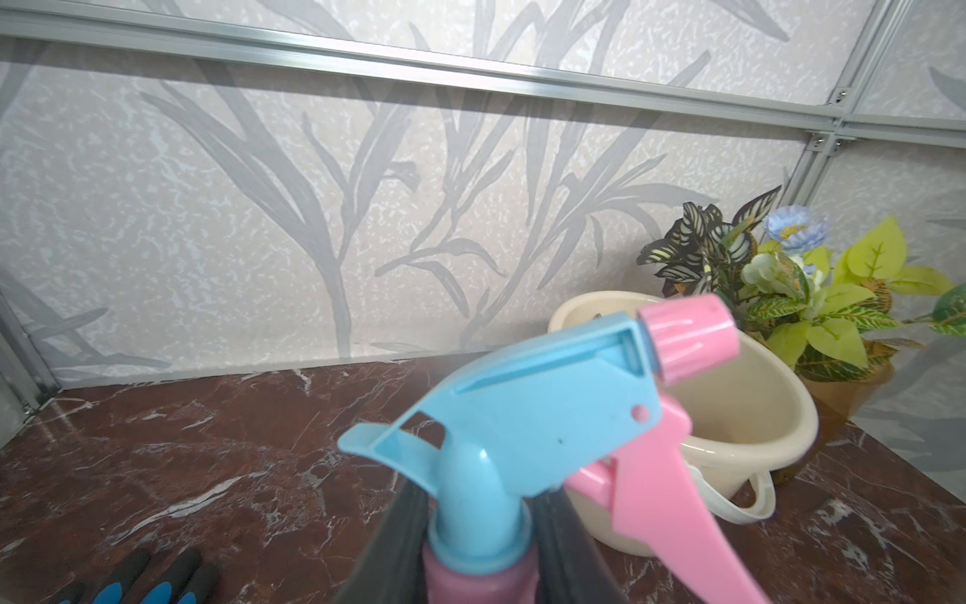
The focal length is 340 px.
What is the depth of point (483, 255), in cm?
55.4
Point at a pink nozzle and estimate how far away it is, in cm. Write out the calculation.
Pixel: (692, 330)
Opposite edges: (654, 346), (731, 317)
Size in the image = sqrt((731 - 654)**2 + (346 - 317)**2) = 82 px
Real size ~ 1.5 cm
Depth = focal length * real size / size in the image = 340 * 1.5 / 82 = 6.2 cm
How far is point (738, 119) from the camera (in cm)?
51.8
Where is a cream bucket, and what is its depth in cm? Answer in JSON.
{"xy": [749, 405], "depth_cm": 32.0}
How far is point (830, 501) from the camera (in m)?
0.409
